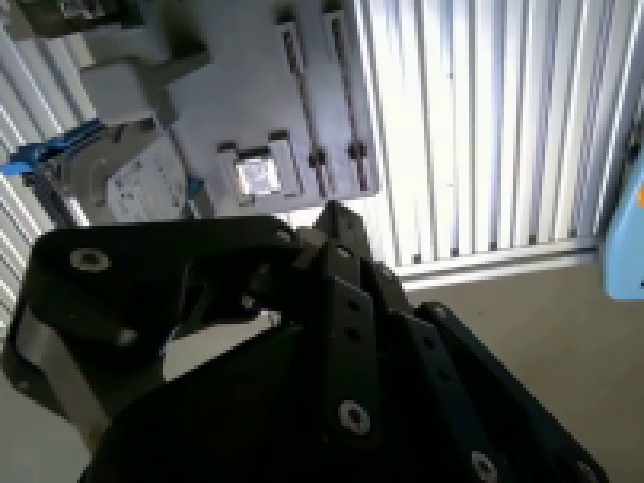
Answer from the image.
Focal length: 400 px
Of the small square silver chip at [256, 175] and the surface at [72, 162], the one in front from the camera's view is the surface at [72, 162].
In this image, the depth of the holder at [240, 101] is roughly 13 inches.
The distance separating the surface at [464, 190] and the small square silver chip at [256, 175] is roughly 8 inches.
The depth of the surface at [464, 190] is 15 inches.
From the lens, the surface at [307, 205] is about 15 inches away.
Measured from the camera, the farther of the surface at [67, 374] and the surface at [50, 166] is the surface at [50, 166].
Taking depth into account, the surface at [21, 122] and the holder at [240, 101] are 8 inches apart.
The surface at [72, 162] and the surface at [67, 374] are 8 inches apart.
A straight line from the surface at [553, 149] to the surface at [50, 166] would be 15 inches long.
